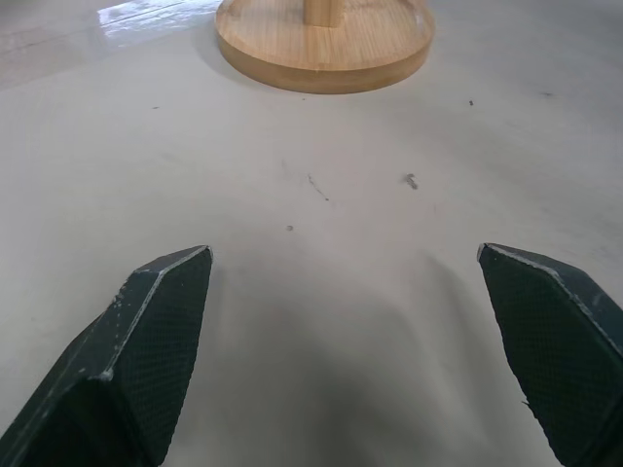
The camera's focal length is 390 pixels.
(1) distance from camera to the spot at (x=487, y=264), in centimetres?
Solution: 9.4 centimetres
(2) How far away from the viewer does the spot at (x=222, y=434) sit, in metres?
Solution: 0.088 metres
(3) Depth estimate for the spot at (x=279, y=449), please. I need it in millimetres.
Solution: 88 millimetres
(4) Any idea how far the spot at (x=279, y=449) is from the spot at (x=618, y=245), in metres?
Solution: 0.122 metres
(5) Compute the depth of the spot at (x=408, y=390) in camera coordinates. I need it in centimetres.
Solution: 9.7 centimetres
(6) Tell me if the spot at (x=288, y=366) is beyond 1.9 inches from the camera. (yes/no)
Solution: Yes
